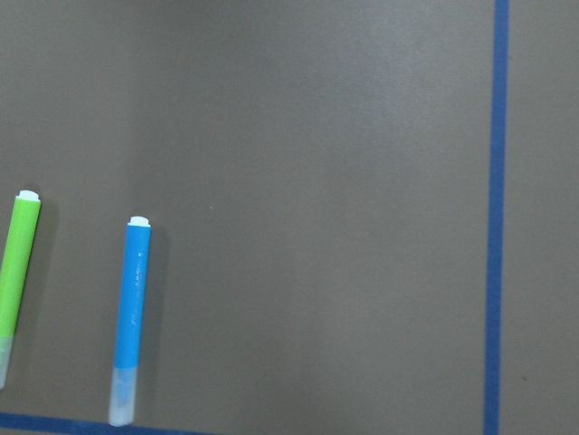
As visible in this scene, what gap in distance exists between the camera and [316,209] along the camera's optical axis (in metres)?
0.29

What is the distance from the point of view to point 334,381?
277mm

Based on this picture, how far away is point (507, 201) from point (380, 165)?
8.9cm

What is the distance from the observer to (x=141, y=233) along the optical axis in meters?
0.28

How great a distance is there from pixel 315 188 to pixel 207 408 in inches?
6.46

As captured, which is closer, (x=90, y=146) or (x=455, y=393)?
(x=455, y=393)

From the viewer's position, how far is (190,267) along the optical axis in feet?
0.94

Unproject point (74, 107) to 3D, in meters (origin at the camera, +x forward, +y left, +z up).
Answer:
(0.299, 0.154, 0.078)

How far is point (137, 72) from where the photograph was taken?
0.30m

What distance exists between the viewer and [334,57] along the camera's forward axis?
29.6 cm

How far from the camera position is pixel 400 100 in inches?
11.47

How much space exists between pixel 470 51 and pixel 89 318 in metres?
0.32

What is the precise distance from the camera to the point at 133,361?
0.28 meters

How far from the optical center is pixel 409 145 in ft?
0.95

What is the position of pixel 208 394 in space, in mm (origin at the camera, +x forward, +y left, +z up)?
(279, 54, -119)

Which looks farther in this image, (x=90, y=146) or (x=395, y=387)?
(x=90, y=146)

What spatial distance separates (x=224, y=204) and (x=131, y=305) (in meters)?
0.09

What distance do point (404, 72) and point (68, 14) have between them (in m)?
0.25

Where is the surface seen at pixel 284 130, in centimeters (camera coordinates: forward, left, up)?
(29.2, 0.4, 5.9)

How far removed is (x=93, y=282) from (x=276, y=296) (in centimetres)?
12.6
